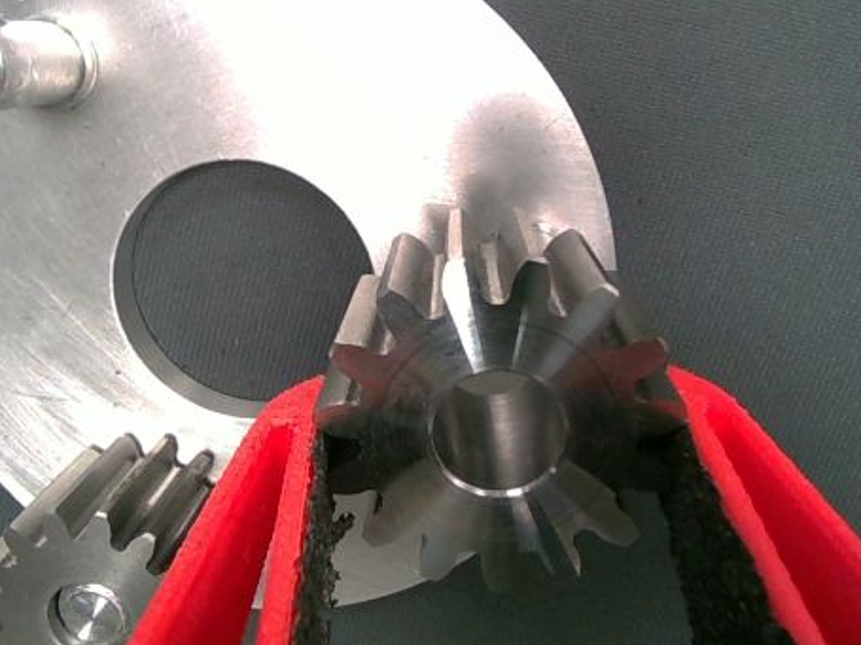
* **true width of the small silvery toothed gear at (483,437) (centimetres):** 3.8
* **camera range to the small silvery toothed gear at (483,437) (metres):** 0.083
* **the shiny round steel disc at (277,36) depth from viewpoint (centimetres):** 12.8
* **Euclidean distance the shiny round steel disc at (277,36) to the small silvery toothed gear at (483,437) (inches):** 3.1
